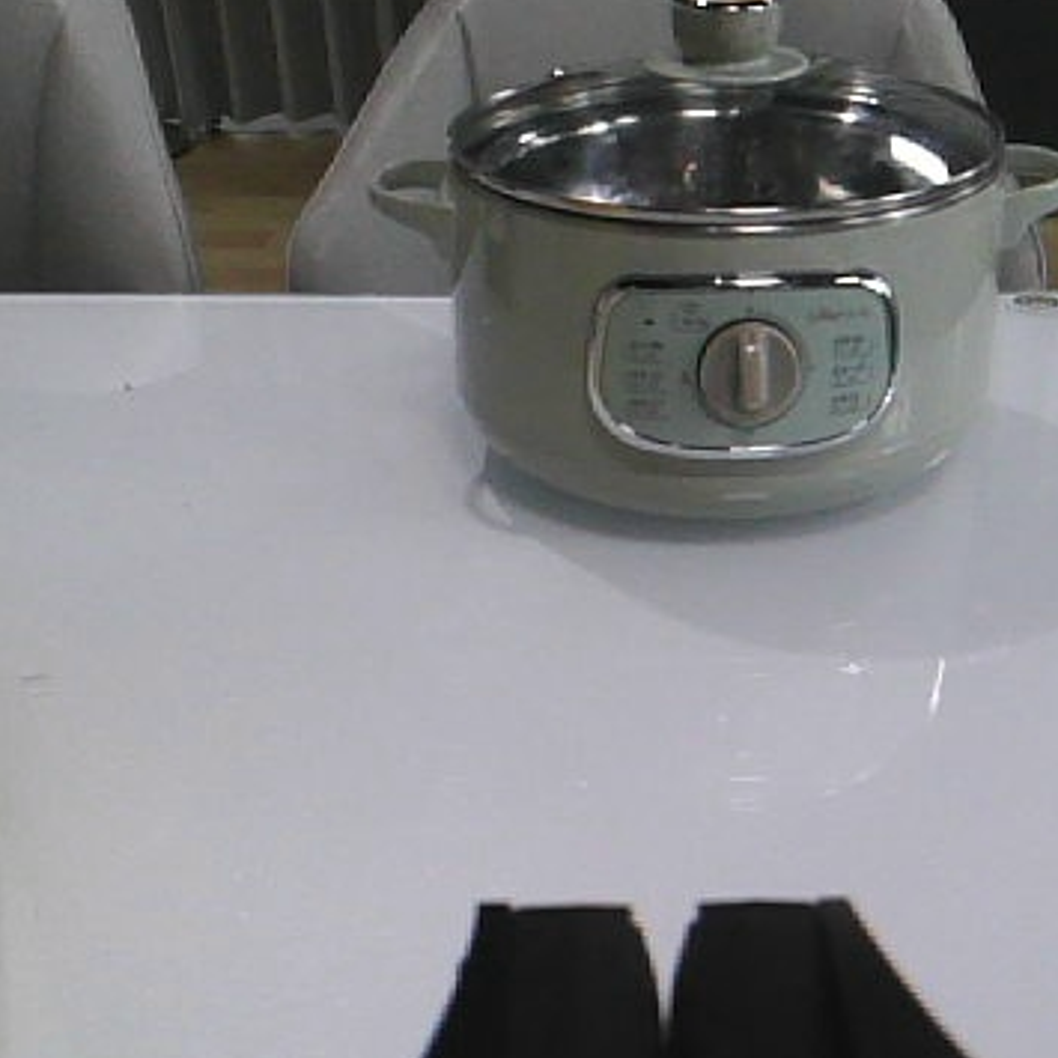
[request] State which way the grey-green electric pot seen at column 722, row 248 must move sideways for it to be horizontally centred in the photo.
[reply] Left.
[request] Does the grey-green electric pot seen at column 722, row 248 span less than 6.6 inches in width?
[reply] No.
[request] Right or left? Which way must the lid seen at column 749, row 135 be moved for it to appear horizontally centred in the photo?
[reply] Left.
